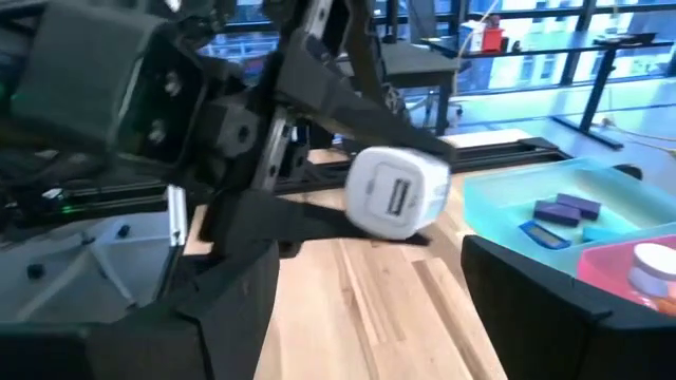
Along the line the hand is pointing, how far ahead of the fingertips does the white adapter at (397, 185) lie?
The white adapter at (397, 185): 1.4 cm.
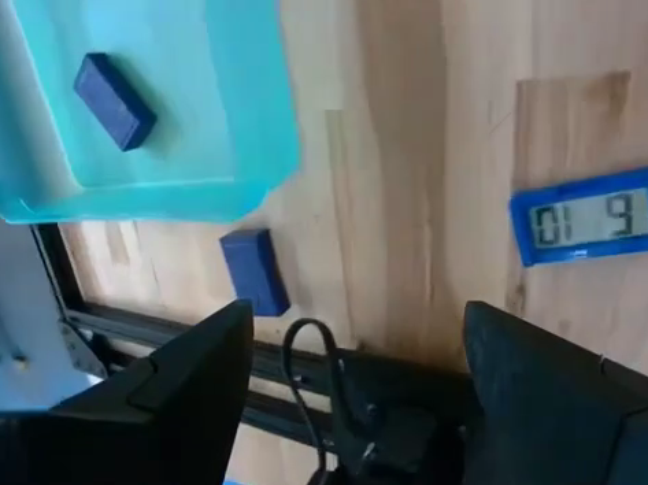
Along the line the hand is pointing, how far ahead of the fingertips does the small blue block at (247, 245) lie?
The small blue block at (247, 245): 19.1 cm.
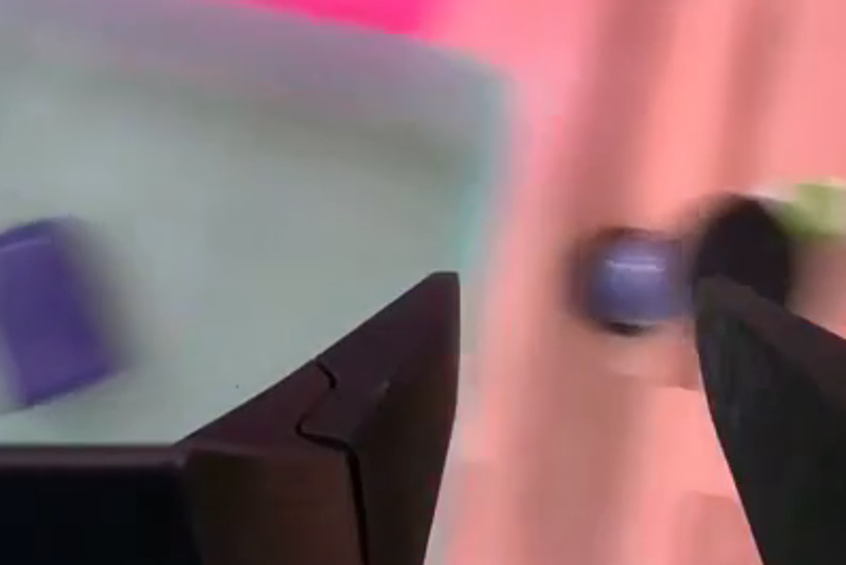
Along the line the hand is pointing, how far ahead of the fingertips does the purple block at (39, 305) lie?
The purple block at (39, 305): 12.1 cm.
